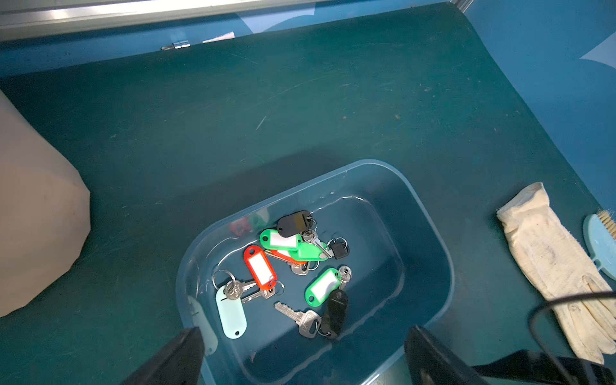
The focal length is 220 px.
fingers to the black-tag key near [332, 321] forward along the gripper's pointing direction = 87 mm
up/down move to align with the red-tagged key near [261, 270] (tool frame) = Down: 75 mm
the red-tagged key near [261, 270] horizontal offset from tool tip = Left: 45 mm
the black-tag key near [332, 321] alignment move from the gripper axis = Right: 29 mm and down: 120 mm
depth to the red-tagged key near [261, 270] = 227 mm
